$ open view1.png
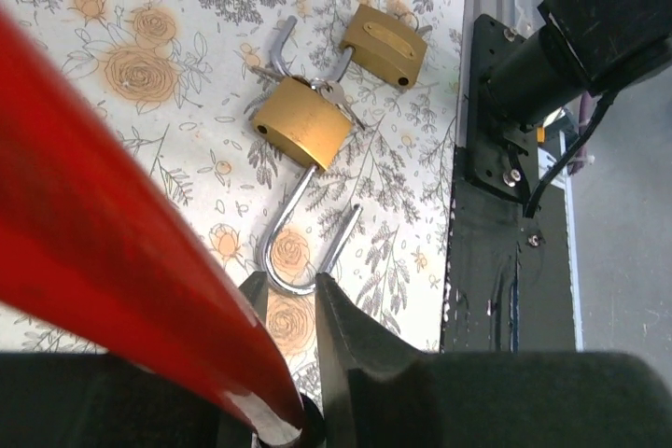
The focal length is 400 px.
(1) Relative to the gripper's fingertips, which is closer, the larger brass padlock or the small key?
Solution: The small key
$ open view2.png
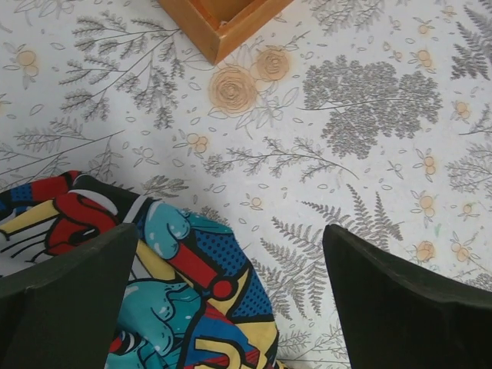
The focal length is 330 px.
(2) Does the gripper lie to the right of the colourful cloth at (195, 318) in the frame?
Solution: Yep
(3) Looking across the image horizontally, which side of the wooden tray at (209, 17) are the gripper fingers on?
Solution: Right
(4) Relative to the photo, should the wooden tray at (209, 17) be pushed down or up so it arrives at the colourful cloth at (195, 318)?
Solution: Down
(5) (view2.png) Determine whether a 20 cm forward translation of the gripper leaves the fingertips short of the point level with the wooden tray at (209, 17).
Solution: Nope
